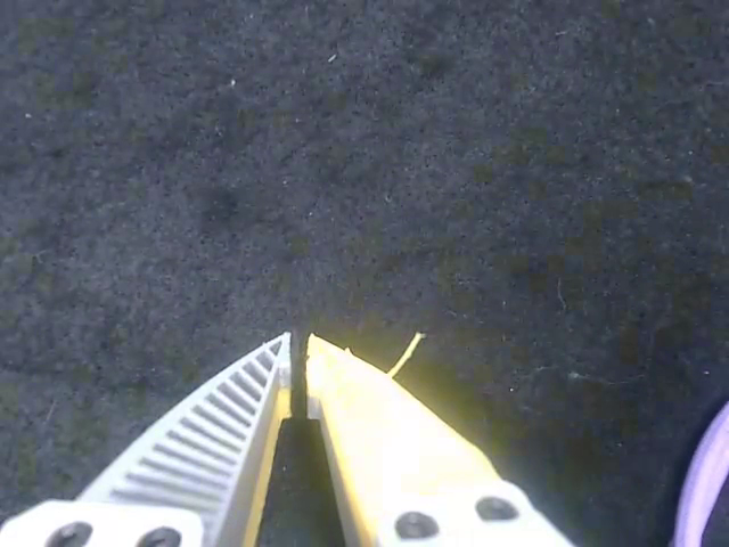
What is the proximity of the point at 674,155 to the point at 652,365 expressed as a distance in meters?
0.060

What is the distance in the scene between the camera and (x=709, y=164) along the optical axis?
0.149 metres

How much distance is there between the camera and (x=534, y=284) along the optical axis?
146 mm

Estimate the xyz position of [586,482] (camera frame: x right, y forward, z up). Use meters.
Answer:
(0.064, 0.143, -0.059)

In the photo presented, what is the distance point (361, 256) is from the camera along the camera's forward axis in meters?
0.148

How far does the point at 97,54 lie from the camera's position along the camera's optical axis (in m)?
0.152

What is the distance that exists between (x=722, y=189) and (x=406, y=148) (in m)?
0.092

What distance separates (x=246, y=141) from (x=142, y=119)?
0.031 metres

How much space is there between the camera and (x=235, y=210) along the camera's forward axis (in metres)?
0.149

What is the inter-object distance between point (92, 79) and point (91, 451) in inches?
4.11

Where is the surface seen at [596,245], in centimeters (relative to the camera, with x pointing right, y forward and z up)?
(7.0, 14.7, 0.6)

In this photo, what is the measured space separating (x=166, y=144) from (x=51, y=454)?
0.089 m

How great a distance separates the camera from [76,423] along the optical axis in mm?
135

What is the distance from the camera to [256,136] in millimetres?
151

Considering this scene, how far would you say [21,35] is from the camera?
0.152 metres

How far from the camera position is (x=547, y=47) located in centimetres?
15.3

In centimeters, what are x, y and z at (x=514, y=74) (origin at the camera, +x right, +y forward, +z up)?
(4.8, 15.2, 5.6)

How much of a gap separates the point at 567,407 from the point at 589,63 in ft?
0.325
